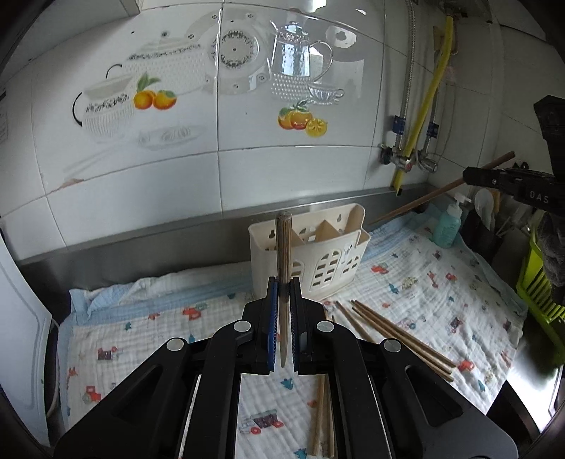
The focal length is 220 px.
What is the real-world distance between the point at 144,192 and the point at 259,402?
0.348 meters

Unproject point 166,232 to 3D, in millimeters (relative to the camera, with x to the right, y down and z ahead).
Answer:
(-193, 7, 317)

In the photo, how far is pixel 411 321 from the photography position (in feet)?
1.053

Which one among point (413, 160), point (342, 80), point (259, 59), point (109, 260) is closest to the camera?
point (259, 59)

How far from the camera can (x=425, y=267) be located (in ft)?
1.432

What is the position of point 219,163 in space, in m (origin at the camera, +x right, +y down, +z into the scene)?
(-0.105, -0.104, 0.326)

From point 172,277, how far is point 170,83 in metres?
0.310

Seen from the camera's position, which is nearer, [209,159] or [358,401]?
[358,401]

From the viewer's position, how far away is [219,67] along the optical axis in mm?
240

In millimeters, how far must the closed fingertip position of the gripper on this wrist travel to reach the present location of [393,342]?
79

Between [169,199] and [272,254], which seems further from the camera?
[169,199]

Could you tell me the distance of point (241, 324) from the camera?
0.245 ft

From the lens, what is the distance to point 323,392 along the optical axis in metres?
0.226

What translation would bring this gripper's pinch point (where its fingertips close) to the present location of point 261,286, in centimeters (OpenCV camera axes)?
(-3.3, 4.7, 16.9)

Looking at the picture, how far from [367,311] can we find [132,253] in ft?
1.368

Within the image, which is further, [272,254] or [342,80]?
[342,80]

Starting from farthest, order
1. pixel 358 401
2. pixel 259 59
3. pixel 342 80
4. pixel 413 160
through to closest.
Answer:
pixel 413 160, pixel 342 80, pixel 259 59, pixel 358 401

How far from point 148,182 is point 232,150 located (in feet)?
0.472

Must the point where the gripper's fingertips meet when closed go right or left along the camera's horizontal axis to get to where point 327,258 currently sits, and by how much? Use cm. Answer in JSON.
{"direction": "right", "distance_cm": 6.0}

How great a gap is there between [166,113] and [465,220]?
2.520ft

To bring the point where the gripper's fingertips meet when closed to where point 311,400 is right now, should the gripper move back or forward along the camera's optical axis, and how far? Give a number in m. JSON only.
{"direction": "forward", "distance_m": 0.088}

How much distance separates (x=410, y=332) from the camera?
0.993 feet

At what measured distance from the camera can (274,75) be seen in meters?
0.279

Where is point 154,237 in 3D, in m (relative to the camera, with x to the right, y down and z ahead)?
(-0.214, 0.014, 0.310)

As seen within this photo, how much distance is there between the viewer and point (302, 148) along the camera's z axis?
37.5 centimetres

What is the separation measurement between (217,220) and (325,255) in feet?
0.602

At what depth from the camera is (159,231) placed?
31.4 centimetres
